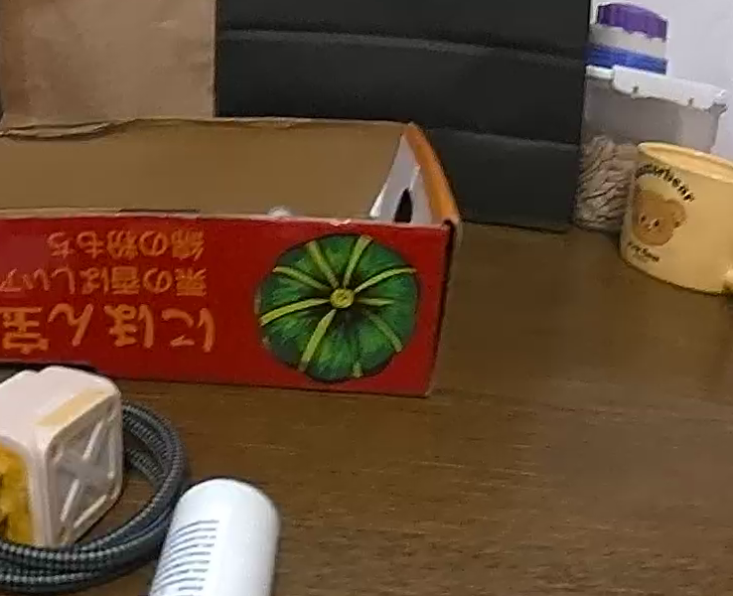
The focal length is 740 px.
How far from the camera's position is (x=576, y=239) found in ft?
1.731

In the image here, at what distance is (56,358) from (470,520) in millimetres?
178

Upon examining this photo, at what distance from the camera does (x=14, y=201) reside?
49.3cm

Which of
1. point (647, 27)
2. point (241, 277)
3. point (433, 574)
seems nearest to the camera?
point (433, 574)

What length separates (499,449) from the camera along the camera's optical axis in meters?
0.268

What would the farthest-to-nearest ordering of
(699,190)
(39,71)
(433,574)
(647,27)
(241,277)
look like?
(39,71) → (647,27) → (699,190) → (241,277) → (433,574)

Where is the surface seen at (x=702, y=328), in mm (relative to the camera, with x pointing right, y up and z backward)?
(195, -10, -398)

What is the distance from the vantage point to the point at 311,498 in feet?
0.760

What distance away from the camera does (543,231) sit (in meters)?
0.537

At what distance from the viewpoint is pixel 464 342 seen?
1.153ft

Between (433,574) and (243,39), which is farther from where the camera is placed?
(243,39)

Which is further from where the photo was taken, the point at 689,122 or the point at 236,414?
the point at 689,122

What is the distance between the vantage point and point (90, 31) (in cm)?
55.3

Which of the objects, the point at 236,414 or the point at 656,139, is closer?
the point at 236,414

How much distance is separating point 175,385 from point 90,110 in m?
0.374

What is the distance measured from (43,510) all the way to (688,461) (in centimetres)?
23.6

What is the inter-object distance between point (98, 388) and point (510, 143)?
38.8cm

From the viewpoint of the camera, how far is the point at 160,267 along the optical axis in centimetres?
26.9

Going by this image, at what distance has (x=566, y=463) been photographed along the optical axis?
0.263 meters

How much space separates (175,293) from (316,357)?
0.060m

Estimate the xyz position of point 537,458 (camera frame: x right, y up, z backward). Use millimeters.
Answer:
(64, -57, -263)

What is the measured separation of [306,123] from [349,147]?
1.26 inches

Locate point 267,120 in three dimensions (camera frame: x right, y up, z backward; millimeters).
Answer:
(-62, 118, -476)
